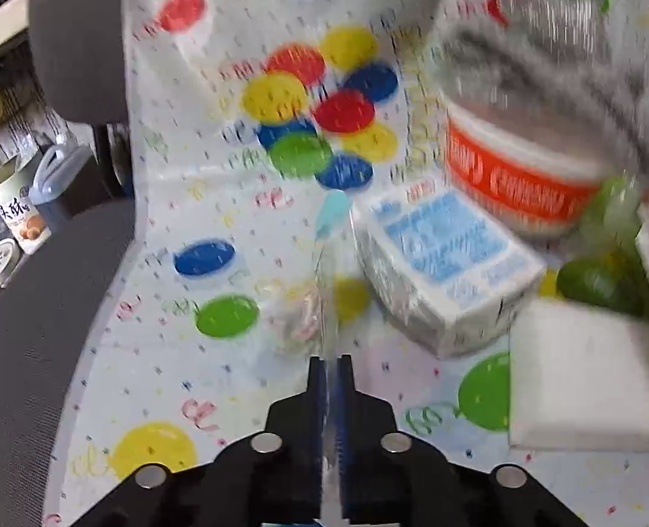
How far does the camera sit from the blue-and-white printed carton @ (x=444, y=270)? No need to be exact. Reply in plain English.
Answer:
Maybe 18 centimeters.
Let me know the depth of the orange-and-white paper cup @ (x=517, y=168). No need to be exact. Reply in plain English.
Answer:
Around 20 centimeters.
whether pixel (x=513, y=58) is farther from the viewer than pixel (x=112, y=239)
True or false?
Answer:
False.
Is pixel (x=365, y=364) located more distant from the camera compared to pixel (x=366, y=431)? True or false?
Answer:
True.
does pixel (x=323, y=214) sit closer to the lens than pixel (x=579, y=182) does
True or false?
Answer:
False.
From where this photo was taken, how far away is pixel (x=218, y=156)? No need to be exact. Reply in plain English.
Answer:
It's roughly 32 centimeters from the lens.
